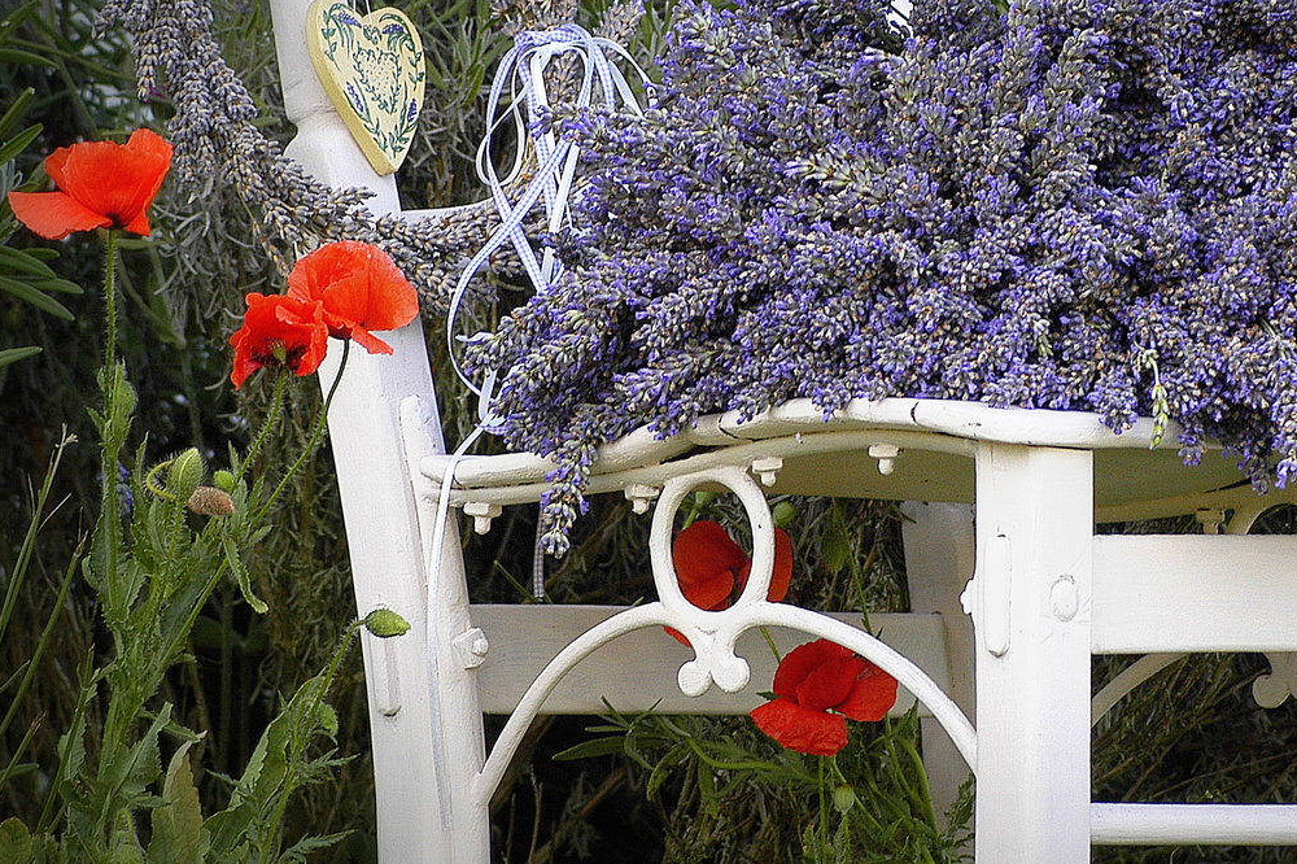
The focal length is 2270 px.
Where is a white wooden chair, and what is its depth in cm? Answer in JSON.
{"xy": [970, 606], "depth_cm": 83.0}
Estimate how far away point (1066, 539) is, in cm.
80.8
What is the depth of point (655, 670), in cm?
106.9
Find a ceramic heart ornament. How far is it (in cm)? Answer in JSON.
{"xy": [370, 75], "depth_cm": 107.8}
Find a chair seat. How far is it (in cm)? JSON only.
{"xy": [918, 452], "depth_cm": 88.1}
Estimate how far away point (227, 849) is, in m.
0.88
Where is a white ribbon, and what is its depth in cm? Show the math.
Location: (538, 186)
Endpoints: (431, 592), (568, 25)
Size in pixels = √((568 − 431)² + (592 − 25)²) = 583 px
Physical size ≈ 28.0 cm
Depth = focal length × physical size ÷ size in pixels = 2270 × 28.0 ÷ 583 = 109.0 cm
